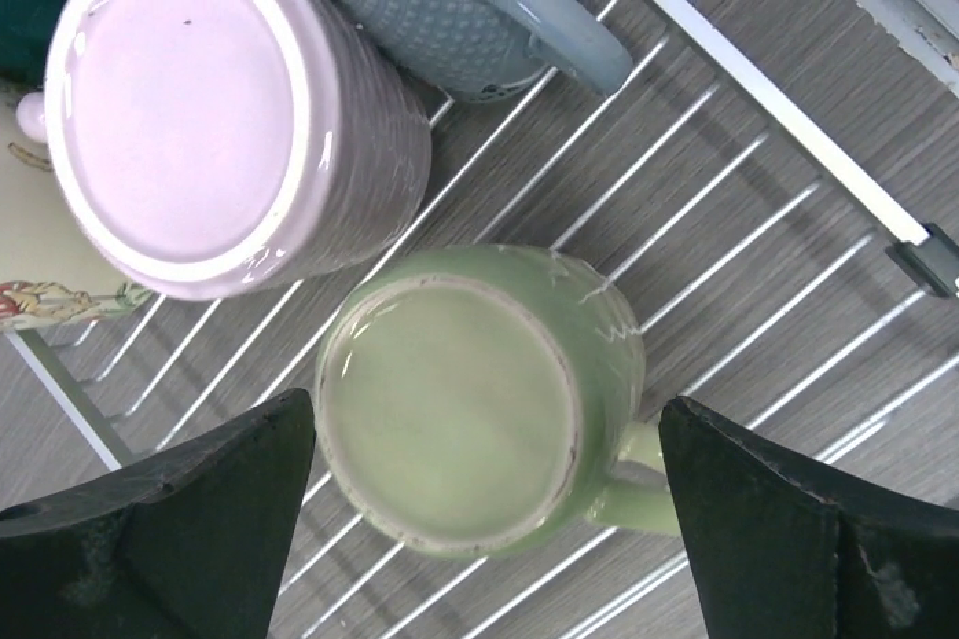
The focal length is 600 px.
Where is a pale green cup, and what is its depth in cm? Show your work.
Location: (477, 385)
Opposite edges: (471, 247), (505, 551)
Size in pixels = √((505 - 471)² + (551 - 247)²) = 306 px
True size ≈ 7.6 cm
Distance = focal length · true size / size in pixels = 600 · 7.6 / 306 = 14.9 cm
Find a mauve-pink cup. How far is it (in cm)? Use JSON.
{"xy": [227, 117], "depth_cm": 16.1}
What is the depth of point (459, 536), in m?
0.150
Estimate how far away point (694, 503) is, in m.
0.125
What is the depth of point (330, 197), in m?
0.161
